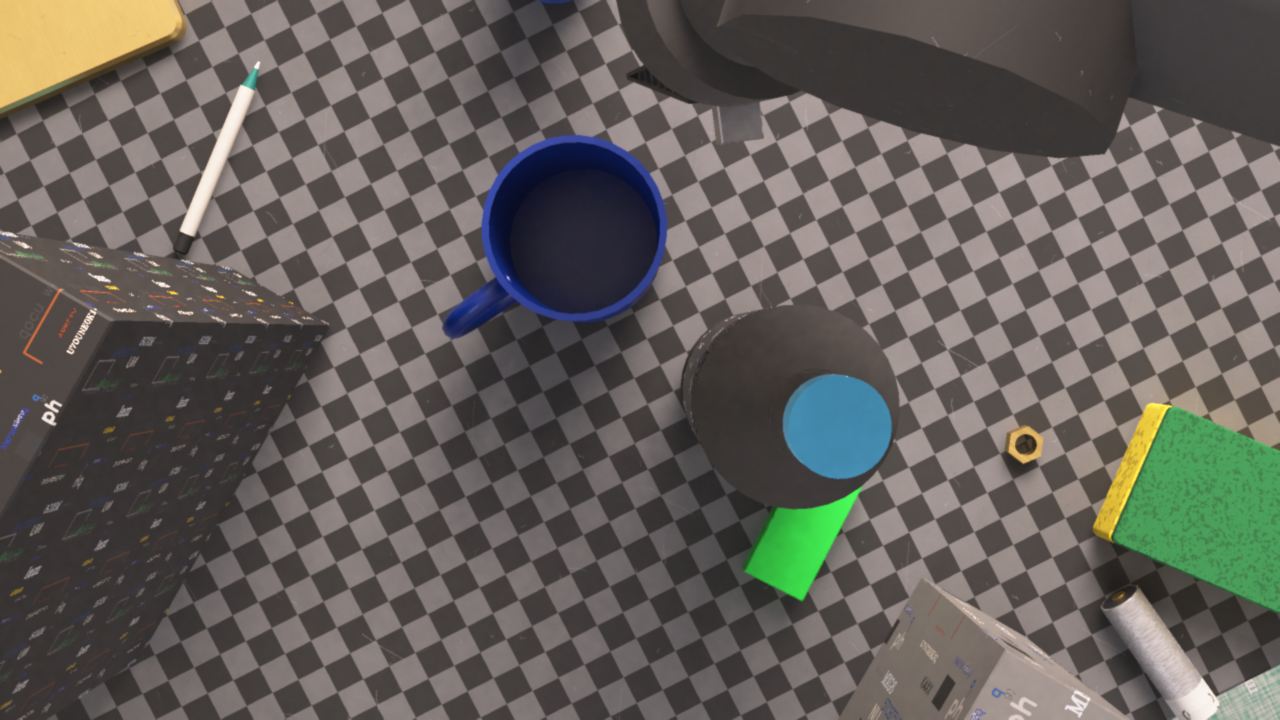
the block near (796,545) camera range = 71 cm
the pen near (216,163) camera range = 71 cm
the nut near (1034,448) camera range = 72 cm
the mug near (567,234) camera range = 72 cm
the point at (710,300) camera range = 72 cm
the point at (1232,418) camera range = 72 cm
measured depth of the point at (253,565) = 72 cm
